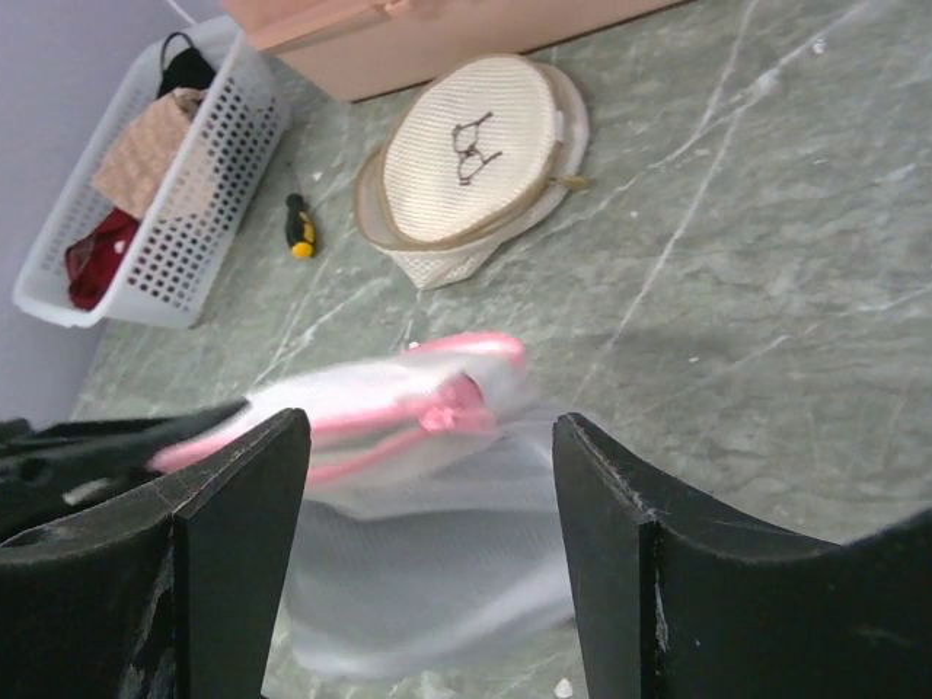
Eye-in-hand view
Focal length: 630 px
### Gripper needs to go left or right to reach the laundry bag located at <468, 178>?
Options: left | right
right

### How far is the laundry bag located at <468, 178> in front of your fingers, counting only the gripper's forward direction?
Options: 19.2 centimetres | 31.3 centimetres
31.3 centimetres

